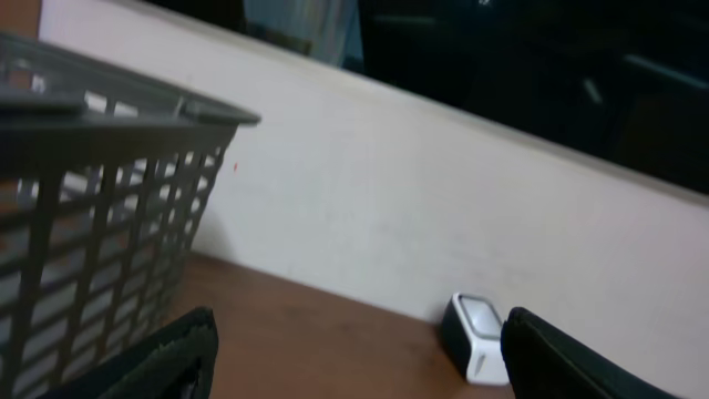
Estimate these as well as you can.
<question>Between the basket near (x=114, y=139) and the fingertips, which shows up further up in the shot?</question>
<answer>the basket near (x=114, y=139)</answer>
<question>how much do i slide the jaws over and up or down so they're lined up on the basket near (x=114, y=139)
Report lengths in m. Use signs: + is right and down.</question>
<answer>-0.115, -0.024</answer>
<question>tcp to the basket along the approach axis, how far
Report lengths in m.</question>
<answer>0.094</answer>
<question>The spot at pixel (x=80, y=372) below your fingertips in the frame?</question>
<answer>yes</answer>
